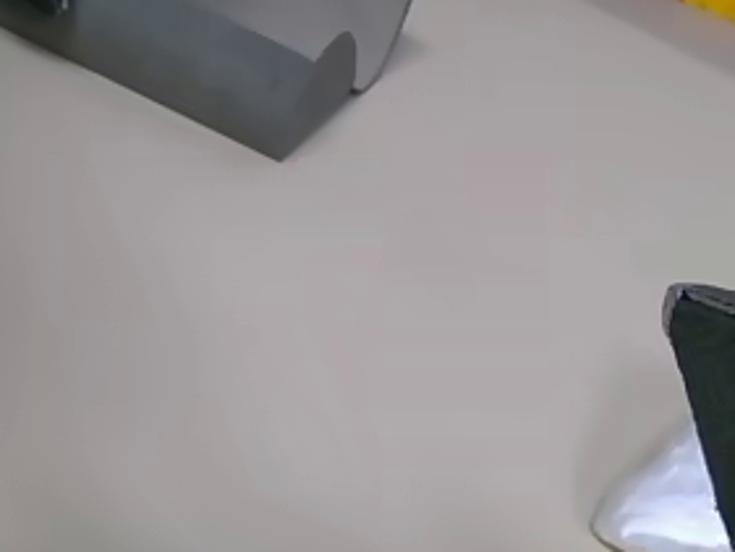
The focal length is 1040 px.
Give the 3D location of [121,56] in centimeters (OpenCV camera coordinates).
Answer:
(-8.3, -7.5, 34.1)

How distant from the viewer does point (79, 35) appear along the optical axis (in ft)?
1.126

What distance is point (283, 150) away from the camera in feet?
1.097

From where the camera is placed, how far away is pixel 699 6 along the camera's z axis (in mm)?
602

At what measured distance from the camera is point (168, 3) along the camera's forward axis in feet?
1.084

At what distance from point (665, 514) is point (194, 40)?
7.87 inches

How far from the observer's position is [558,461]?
10.23 inches

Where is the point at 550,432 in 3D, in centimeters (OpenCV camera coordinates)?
(4.5, 3.9, 26.7)

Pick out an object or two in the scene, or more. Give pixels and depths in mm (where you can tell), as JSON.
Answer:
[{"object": "beige table", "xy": [241, 435]}, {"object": "crumpled white tissue", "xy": [673, 527], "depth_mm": 240}, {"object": "open grey case", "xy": [215, 3]}]

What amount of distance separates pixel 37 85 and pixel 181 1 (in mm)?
55

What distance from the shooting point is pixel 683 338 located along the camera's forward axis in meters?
0.103

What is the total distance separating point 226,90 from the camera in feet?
1.097

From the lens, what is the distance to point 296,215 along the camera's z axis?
0.312 meters

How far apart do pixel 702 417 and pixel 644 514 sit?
0.152 m
